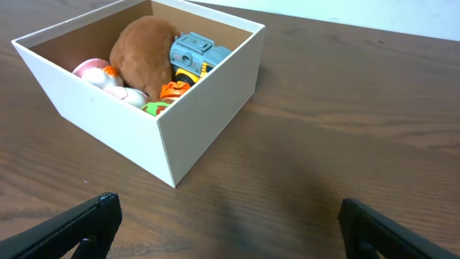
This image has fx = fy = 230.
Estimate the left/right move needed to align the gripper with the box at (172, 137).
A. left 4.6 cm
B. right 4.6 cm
A
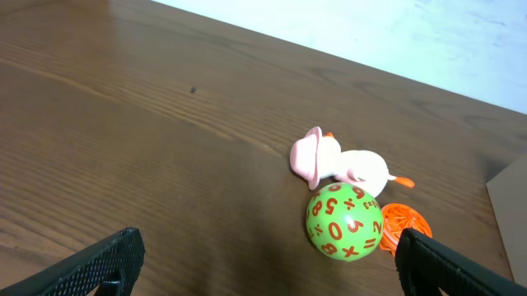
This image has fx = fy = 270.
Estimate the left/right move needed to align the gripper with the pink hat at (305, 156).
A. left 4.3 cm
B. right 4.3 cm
B
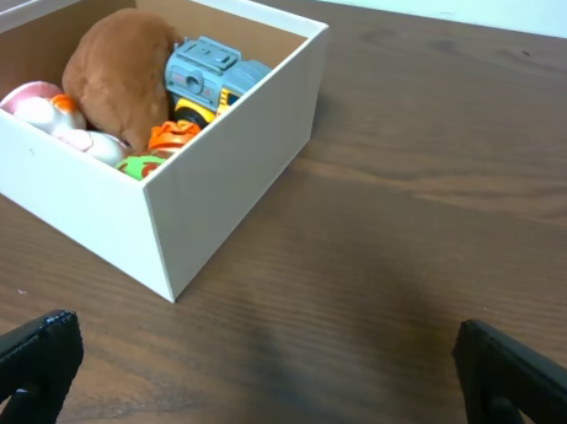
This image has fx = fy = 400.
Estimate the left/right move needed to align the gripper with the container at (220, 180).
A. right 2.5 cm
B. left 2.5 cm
B
